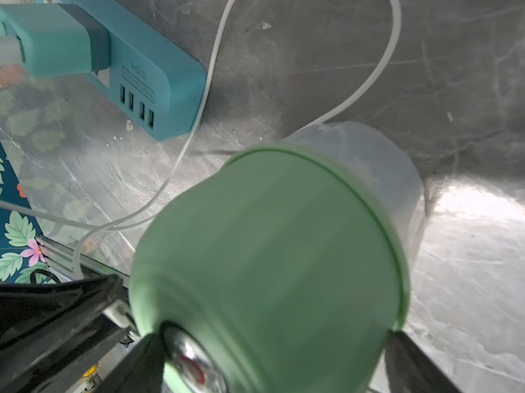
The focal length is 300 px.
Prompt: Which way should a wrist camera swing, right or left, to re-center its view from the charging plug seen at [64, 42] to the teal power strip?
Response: right

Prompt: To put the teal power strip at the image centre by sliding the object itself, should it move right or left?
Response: right

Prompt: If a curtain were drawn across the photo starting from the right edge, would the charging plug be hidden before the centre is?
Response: no

